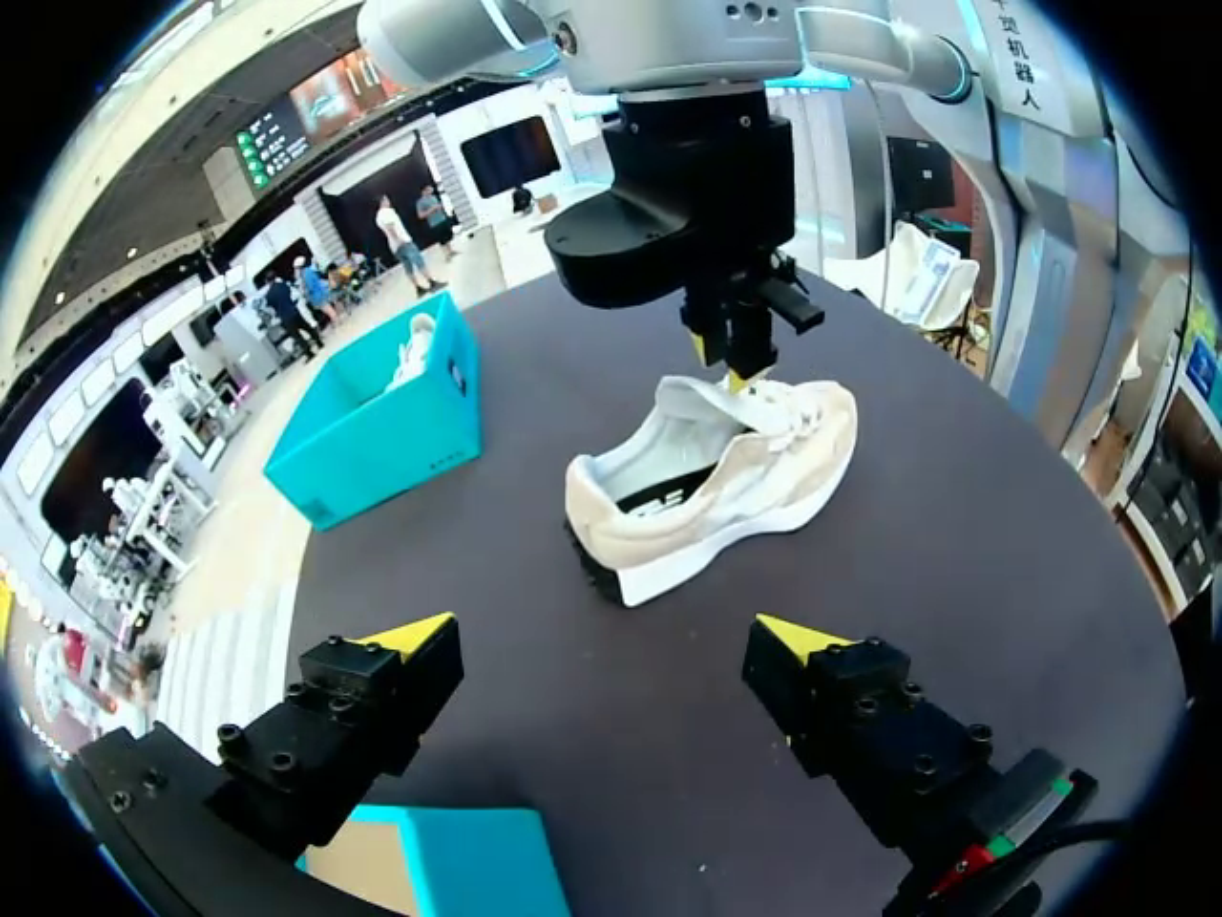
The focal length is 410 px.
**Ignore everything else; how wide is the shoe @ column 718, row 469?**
around 0.139 meters

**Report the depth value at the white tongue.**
around 0.302 meters

